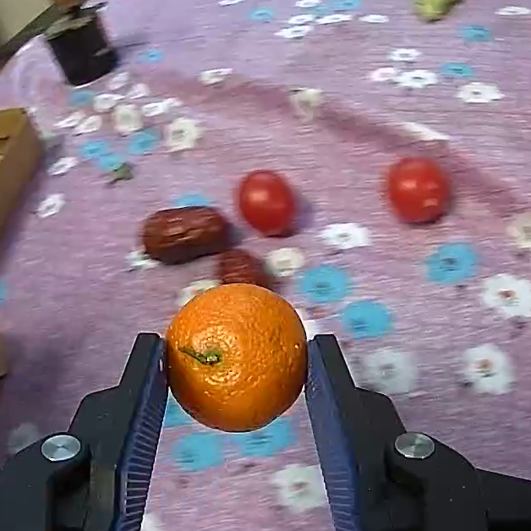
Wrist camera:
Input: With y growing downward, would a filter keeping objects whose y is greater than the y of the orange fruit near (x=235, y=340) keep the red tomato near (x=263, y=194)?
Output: no
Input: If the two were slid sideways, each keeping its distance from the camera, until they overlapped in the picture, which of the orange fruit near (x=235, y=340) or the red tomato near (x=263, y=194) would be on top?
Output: the orange fruit
